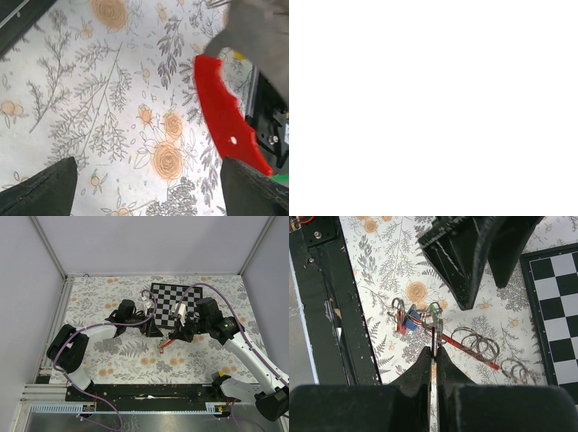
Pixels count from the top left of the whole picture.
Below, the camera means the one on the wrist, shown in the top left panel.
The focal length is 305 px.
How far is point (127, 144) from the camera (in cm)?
29.7
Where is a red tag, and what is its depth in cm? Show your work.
Location: (220, 117)
Edges: (208, 127), (241, 112)
Size in the image = sqrt((241 - 208)^2 + (127 - 112)^2) = 36 px
True size: about 2.3 cm
Distance from the camera = focal length * true size / size in the image = 305 * 2.3 / 36 = 19.5 cm
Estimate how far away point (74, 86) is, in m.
0.275
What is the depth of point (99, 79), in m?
0.294
